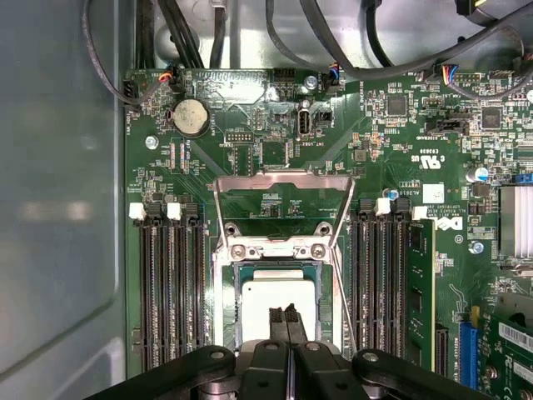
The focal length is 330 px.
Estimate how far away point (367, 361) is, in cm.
10.3
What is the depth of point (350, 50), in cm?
20.9
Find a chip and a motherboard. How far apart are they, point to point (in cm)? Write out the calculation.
Chip: pixel (491, 114), depth ≈ 19.7 cm
Motherboard: pixel (365, 204), depth ≈ 18.0 cm
Offset in the image plane ≈ 9.9 cm
Depth offset = 19.7 - 18.0 = 1.7 cm
Straight-line distance = √(offset in the image plane² + depth offset²) = √(9.9² + 1.7²) = 10.0 cm
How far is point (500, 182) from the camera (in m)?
0.199
